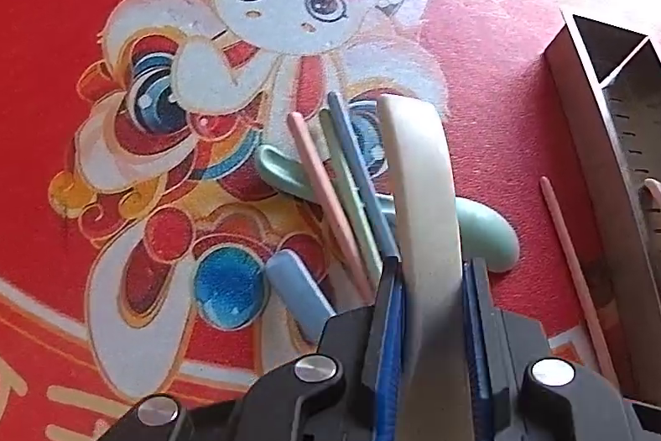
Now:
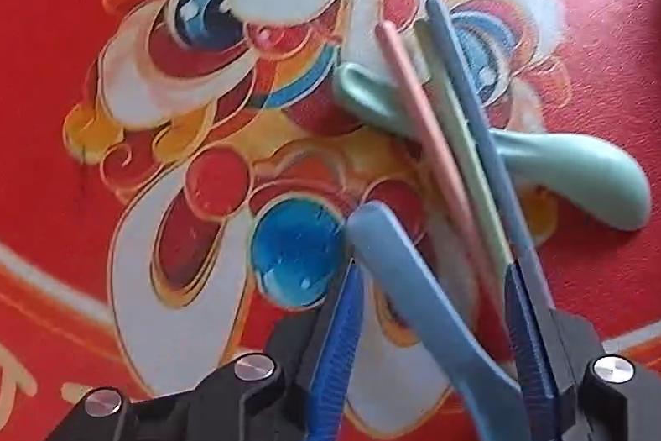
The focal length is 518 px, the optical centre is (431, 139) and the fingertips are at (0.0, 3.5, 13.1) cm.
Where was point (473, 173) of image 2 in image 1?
[362, 230]
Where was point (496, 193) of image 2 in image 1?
[380, 245]
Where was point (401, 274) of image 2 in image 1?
[308, 306]
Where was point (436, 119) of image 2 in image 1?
[334, 189]
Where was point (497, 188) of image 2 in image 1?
[381, 241]
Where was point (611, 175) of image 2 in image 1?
[481, 229]
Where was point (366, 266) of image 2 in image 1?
[281, 300]
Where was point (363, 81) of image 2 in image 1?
[277, 159]
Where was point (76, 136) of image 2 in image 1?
[59, 197]
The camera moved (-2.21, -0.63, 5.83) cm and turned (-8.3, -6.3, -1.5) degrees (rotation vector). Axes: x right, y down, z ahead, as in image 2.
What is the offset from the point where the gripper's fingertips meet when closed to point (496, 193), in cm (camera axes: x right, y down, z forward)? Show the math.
Match in image 1: (380, 245)
Lens distortion: small
Without the rotation = (380, 245) rotated by (8.3, 6.3, 1.5) degrees = (436, 168)
Shift in x = 436 - 496 = -60 px
Pixels from centre = 436 - 431 = 5 px
Depth = (focal length * move right - pixels from centre * move ahead) / shift = (518 * (-2.21) - 5 * 5.83) / (-60) = (-1144.78 - 29.15) / (-60) = -1173.93 / (-60) = 19.6 cm
Right of the camera = (x - centre x) * depth / focal length = (496 - 431) * 19.6 / 518 = 2.5 cm
Down from the camera = (y - centre y) * depth / focal length = (193 - 139) * 19.6 / 518 = 2.0 cm
From the fingertips = (right, down, depth) - fingertips = (2.5, 2.0, 19.6) - (0.0, 3.5, 13.1) = (2.5, -1.5, 6.5) cm
Between the fingers? no
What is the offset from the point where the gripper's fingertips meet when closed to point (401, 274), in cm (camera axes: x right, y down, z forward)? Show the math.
Match in image 1: (308, 306)
Lens distortion: too large to triangulate
Estimated depth ≈ 16.2 cm
Right of the camera = (x - centre x) * depth / focal length = (401 - 431) * 16.2 / 518 = -0.9 cm
Down from the camera = (y - centre y) * depth / focal length = (274 - 139) * 16.2 / 518 = 4.2 cm
From the fingertips = (right, down, depth) - fingertips = (-0.9, 4.2, 16.2) - (0.0, 3.5, 13.1) = (-0.9, 0.7, 3.1) cm
Between the fingers? no
